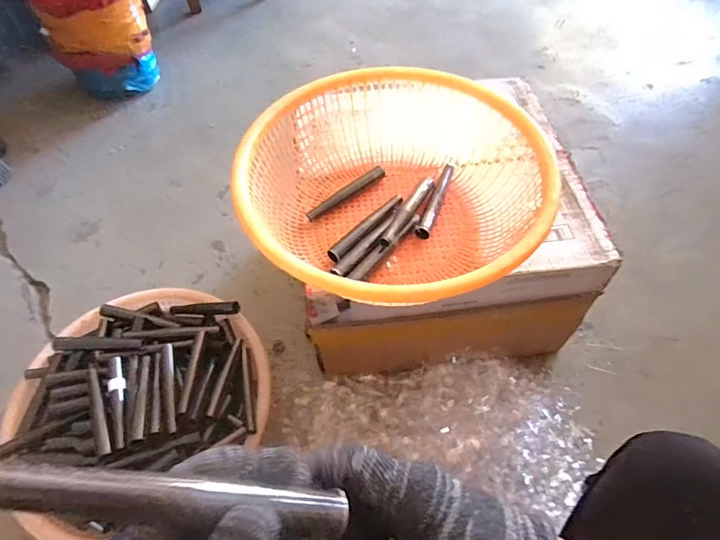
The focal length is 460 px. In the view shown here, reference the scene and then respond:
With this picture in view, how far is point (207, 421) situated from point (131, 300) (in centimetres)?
29.7

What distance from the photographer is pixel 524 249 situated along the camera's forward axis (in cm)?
49.4

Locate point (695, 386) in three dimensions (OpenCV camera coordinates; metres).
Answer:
(0.588, 0.205, 0.803)

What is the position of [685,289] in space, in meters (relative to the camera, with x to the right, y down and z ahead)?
(0.609, 0.036, 0.855)

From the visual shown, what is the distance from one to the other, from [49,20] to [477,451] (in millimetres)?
1379

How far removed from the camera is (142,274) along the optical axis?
0.997 m

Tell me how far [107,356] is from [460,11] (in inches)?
54.80

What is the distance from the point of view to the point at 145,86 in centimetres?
131.2

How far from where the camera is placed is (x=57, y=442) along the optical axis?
2.177ft

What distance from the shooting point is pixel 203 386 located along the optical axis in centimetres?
69.1

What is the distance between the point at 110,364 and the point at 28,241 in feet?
1.830

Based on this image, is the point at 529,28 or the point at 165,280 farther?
the point at 529,28

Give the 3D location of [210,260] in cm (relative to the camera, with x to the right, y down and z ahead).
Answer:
(-33.2, -2.2, 101.5)

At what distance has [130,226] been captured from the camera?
1.070m

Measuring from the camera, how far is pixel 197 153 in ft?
3.879

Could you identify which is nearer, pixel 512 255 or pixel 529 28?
pixel 512 255

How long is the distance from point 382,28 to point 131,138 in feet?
2.725

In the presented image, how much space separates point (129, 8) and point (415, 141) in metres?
0.944

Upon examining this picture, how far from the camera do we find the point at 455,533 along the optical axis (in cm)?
22.5

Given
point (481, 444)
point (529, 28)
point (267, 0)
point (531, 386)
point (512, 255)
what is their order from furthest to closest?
point (267, 0), point (529, 28), point (531, 386), point (481, 444), point (512, 255)

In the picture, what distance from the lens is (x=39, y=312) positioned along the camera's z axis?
0.960m

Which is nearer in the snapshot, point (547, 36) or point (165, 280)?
point (165, 280)

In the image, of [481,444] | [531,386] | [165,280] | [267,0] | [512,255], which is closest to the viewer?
[512,255]
